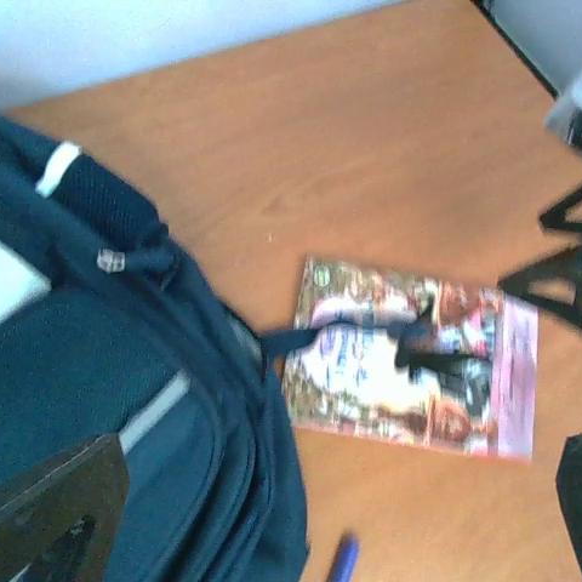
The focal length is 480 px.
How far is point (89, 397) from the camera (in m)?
0.266
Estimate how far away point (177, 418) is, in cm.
27.0
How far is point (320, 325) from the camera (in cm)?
37.5
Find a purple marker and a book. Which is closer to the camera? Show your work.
Purple marker: pixel (347, 554), depth ≈ 31.6 cm
Book: pixel (468, 405), depth ≈ 37.0 cm
Comparison: 31.6 < 37.0
Closer to the camera: purple marker
